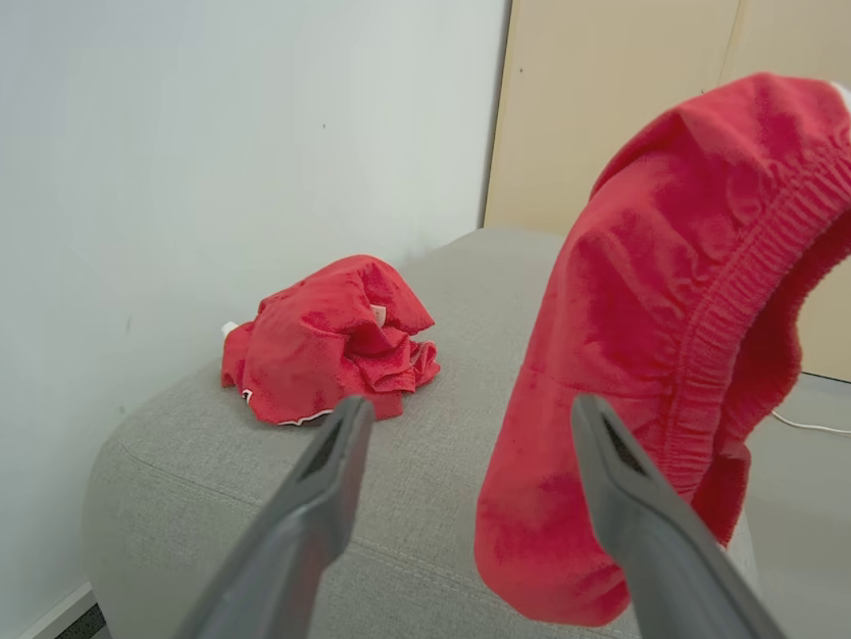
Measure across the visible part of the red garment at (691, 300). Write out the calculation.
Physical size ≈ 22.9 cm
Edge pixels: (531, 617), (805, 79)
Apparent size = √((805 - 531)² + (617 - 79)²) = 604 px
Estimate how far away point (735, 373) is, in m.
0.178
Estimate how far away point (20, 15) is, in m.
0.369
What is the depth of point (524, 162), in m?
1.478
